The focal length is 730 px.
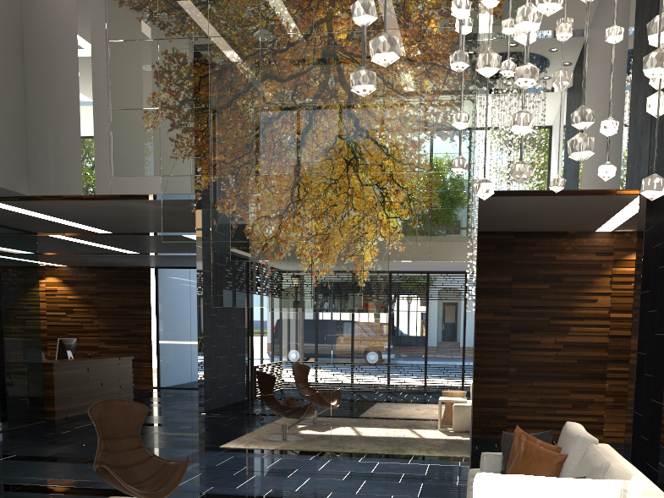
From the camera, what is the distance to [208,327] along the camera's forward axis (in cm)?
754

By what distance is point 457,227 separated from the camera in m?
6.25

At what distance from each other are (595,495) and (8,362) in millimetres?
9326

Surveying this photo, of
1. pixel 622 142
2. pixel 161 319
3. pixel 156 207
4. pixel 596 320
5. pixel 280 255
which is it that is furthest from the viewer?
pixel 161 319

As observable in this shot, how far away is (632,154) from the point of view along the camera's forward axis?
6.92m

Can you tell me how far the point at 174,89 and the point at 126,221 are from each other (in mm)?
3435

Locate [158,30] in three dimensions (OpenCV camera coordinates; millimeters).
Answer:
(-1469, -1800, 6917)

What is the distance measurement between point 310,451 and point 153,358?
416 inches

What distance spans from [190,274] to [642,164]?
12.1 metres

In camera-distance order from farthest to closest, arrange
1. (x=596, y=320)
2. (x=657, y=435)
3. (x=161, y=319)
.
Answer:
(x=161, y=319)
(x=596, y=320)
(x=657, y=435)

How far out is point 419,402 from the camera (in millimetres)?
7046

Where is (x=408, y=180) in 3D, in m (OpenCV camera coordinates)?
(0.65, -0.55, 6.37)

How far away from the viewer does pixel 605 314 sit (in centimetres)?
957

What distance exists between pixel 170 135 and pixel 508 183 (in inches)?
122

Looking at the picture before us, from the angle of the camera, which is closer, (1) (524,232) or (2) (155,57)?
(2) (155,57)

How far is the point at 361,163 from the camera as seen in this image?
6458mm

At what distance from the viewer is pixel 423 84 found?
643 centimetres

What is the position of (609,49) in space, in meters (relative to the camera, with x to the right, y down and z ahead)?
(2.52, -1.76, 7.07)

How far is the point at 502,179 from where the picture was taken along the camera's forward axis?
7.13 m

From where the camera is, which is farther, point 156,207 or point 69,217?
point 69,217

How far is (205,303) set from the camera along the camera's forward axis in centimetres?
757

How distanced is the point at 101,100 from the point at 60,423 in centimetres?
527

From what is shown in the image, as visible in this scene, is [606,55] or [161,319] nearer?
[606,55]
